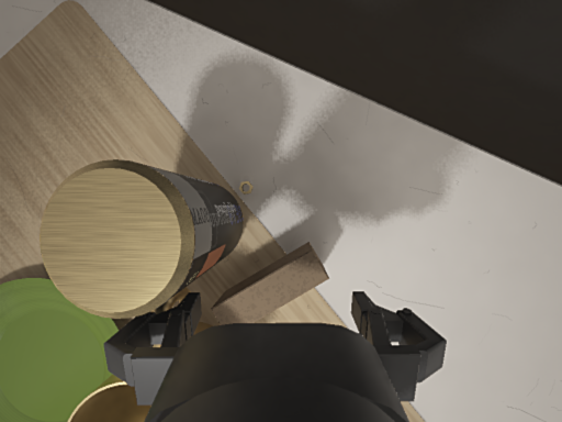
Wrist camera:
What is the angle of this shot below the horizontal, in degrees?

87

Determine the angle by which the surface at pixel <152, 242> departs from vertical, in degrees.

90

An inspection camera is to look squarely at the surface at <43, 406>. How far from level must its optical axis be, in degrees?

90

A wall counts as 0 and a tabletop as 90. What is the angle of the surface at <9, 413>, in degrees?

66

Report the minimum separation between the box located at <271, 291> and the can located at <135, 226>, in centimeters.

2

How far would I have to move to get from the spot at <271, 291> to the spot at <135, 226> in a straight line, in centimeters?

10

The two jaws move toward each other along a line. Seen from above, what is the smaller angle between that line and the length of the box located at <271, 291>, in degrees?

31

